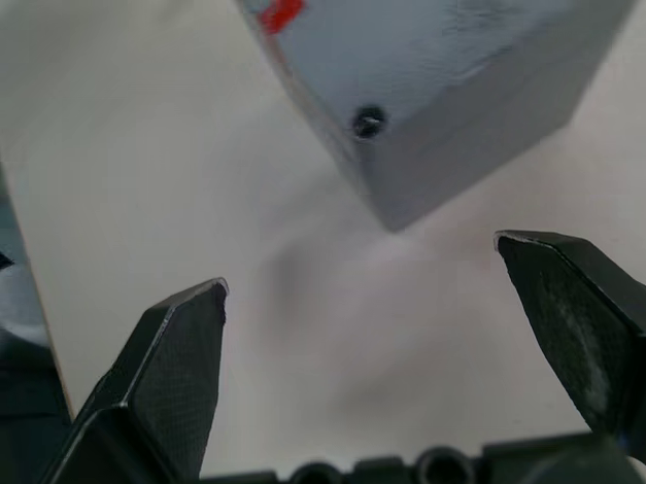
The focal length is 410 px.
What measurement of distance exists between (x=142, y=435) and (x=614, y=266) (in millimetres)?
85

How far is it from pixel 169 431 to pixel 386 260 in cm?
9.0

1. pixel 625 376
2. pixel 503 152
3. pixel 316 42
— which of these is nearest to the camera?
pixel 625 376

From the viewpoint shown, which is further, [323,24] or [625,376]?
[323,24]

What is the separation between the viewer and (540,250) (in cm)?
8.2

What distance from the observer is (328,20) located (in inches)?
3.73

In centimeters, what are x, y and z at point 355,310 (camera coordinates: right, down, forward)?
(1.1, 2.3, 13.4)

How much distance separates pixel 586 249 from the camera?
76mm

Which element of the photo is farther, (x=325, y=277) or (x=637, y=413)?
(x=325, y=277)

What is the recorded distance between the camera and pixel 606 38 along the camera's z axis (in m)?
0.099

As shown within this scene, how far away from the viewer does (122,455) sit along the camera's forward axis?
0.060 metres

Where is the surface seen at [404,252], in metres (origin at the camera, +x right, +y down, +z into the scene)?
(0.028, 0.004, 0.138)

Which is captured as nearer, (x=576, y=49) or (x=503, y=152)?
(x=576, y=49)

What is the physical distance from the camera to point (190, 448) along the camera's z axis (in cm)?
7.3

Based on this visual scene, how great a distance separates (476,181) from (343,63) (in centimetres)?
6.7

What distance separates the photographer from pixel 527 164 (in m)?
0.136

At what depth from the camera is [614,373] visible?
0.201 ft

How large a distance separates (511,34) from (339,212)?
0.084m

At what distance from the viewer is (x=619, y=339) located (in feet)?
0.197

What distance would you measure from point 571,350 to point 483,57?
0.060 meters

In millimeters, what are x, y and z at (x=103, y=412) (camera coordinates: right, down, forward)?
(-32, 25, 59)

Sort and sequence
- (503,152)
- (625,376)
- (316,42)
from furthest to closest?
(503,152), (316,42), (625,376)

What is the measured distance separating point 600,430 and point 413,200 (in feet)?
0.234
